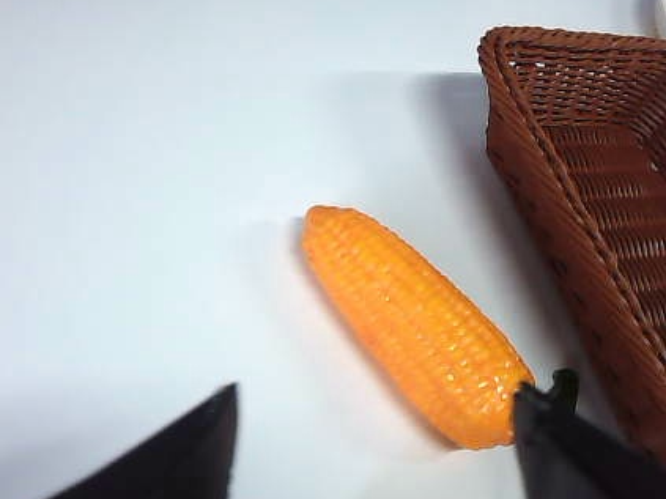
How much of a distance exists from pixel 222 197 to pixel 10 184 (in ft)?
0.306

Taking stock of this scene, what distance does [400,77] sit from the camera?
1.515ft

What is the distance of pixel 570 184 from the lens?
33.8 cm

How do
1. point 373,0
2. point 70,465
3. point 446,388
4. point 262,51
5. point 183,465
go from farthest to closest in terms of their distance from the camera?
1. point 373,0
2. point 262,51
3. point 446,388
4. point 70,465
5. point 183,465

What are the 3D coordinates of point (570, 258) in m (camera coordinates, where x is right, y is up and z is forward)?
(0.119, -0.005, 0.350)

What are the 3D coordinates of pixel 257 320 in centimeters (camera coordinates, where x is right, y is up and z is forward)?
(-3.4, -3.2, 32.8)

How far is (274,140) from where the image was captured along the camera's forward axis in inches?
15.52

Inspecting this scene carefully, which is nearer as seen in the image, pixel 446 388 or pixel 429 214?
pixel 446 388

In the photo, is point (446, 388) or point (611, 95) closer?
point (446, 388)

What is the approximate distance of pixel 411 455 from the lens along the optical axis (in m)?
0.314

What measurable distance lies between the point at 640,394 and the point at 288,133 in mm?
226

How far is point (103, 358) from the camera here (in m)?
0.295

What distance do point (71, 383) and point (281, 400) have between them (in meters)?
0.084

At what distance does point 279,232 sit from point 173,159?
0.063 m

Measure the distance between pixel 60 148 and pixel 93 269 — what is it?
0.067 meters

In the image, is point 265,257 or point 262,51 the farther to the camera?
point 262,51

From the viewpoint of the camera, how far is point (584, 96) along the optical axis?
0.448m

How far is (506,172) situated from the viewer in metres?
0.412

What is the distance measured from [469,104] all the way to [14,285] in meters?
0.300

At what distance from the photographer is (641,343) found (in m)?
0.302

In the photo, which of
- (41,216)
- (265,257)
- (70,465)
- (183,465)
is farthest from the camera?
(265,257)

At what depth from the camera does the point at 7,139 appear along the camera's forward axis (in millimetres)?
337

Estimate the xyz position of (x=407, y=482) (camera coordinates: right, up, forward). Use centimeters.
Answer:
(3.2, -10.1, 30.7)
